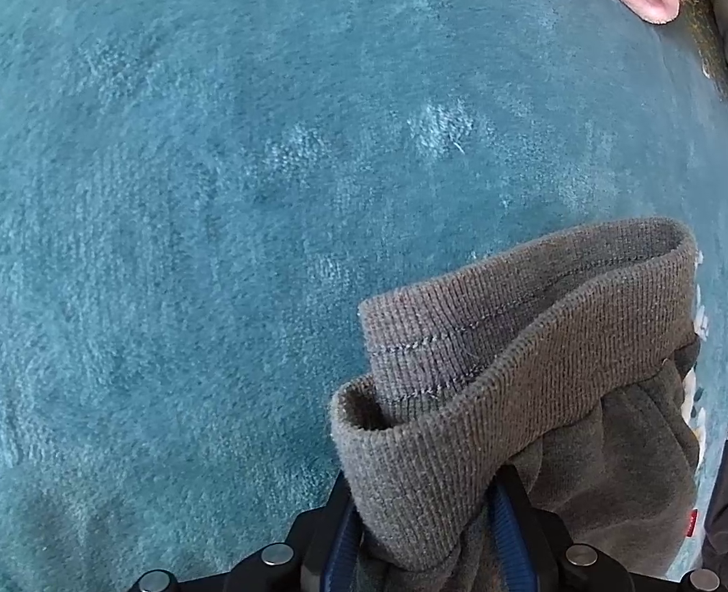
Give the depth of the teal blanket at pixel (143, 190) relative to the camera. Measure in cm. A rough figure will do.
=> 9 cm
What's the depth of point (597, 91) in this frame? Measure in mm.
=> 175 mm
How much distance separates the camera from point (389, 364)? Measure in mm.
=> 95 mm
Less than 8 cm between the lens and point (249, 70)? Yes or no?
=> no
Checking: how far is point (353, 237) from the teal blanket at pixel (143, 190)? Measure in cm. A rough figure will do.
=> 6 cm
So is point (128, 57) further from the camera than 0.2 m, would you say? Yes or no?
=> no
